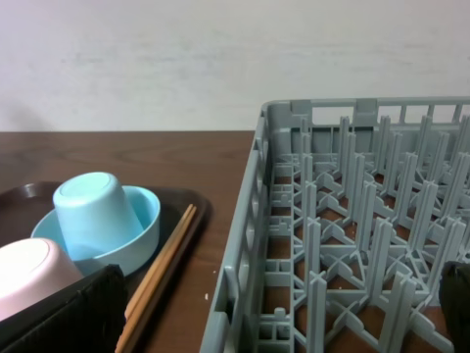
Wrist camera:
- Which side of the light-blue cup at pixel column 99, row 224 is its far side from the gripper, right or left, as the camera sees it?
A. right
B. left
- B.
- Of the two upright gridlines in a rule-of-thirds overlay, which one, left or right, is closer to the light-blue cup?
A. right
B. left
- B.
